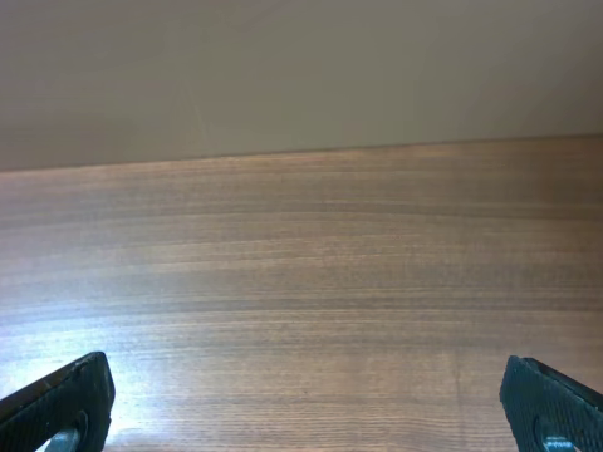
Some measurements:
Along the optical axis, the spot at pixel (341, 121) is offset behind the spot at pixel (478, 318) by 3.5in.
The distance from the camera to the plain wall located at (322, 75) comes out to 18.5in.
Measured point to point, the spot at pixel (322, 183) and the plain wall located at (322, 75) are 5.7in apart.
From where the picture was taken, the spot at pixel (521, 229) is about 19.4in away.
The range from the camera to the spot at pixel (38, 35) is 16.7in.
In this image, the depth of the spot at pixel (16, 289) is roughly 20.4in.
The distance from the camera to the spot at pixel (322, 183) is 21.8in.
